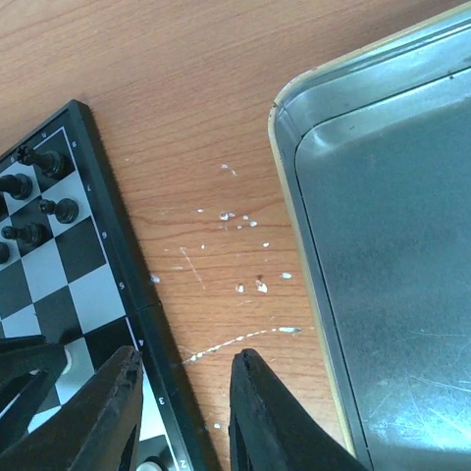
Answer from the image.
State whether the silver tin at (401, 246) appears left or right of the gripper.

right

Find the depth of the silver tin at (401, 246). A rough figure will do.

~17 centimeters

